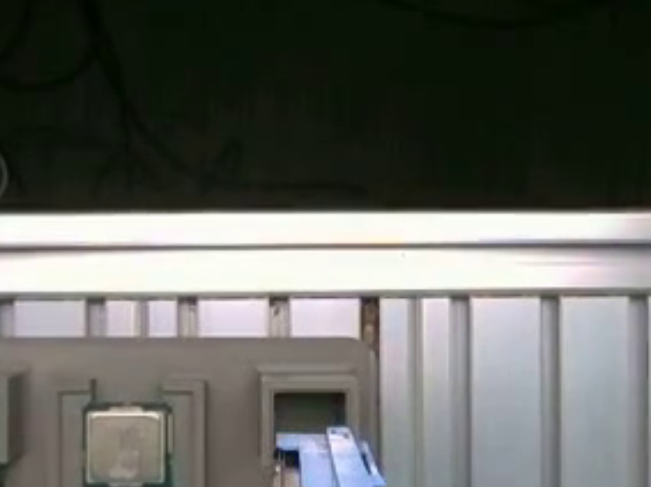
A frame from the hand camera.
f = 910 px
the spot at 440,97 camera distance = 1258 mm
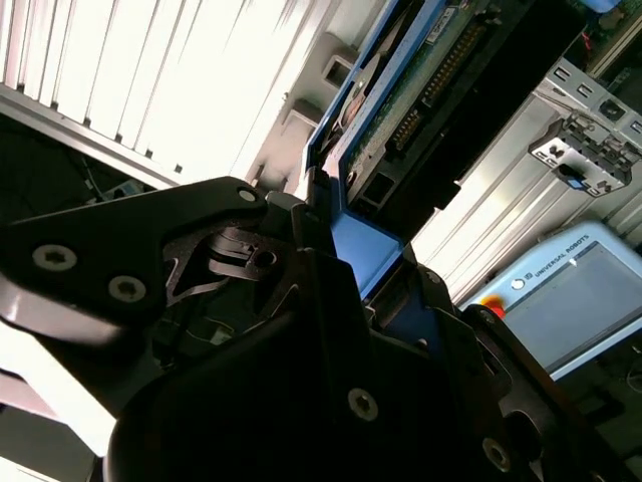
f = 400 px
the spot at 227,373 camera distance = 68 mm
